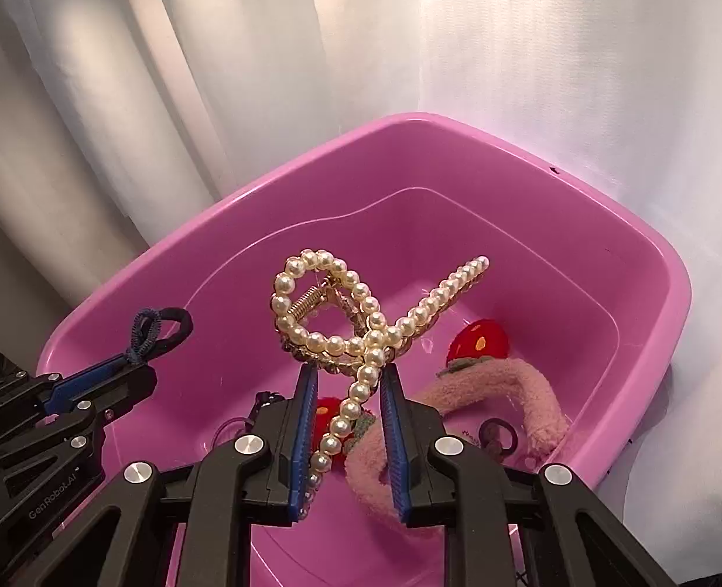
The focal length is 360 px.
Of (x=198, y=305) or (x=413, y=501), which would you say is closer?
(x=413, y=501)

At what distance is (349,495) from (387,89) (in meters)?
0.348

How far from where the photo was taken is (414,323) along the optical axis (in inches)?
4.81

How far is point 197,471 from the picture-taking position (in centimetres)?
6.8

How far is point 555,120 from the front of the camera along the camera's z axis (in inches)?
6.73

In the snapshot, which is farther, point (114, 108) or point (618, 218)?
point (114, 108)

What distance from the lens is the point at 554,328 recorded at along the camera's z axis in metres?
0.237

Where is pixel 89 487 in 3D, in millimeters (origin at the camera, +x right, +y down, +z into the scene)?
(-100, 72, 90)

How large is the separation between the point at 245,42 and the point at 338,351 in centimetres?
33.1

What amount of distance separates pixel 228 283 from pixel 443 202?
0.177 m

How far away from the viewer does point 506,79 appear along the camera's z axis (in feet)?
0.580

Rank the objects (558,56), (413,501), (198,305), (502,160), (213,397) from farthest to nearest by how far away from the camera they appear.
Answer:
(213,397)
(198,305)
(502,160)
(558,56)
(413,501)

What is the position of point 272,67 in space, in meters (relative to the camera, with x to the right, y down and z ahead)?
(-0.090, -0.237, 0.315)

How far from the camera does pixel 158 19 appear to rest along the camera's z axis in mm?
225

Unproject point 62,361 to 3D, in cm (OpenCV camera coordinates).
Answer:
(-20.2, 4.6, 17.9)

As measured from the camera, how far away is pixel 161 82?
0.274 metres

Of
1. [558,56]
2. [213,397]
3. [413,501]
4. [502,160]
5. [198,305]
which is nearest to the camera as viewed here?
[413,501]

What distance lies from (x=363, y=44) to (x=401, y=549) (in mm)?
409

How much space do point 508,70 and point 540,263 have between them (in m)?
0.128

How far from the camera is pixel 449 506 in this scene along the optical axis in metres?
0.065

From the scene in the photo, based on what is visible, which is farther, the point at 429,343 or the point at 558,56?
the point at 429,343

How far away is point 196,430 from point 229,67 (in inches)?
13.97

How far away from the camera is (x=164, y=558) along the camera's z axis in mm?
53
